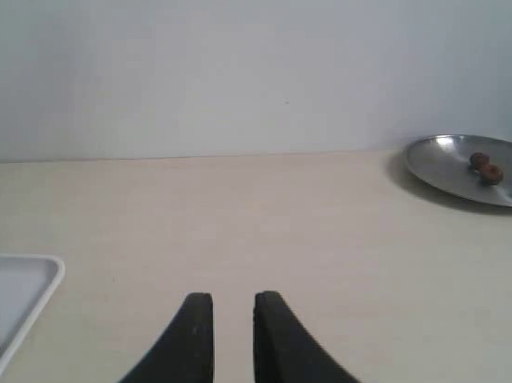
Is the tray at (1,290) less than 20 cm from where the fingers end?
No

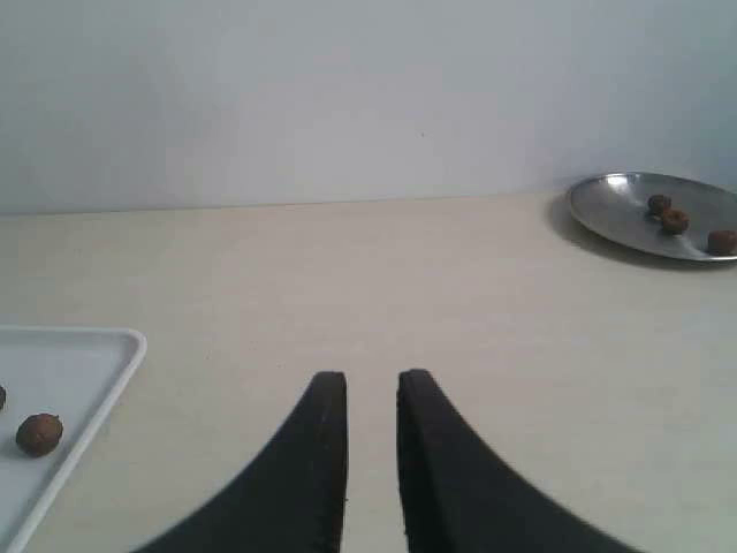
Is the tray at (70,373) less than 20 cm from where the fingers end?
No

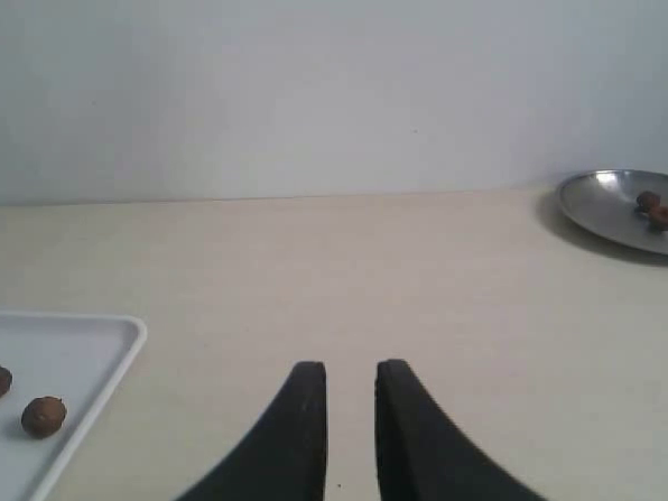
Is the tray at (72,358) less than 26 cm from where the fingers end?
No

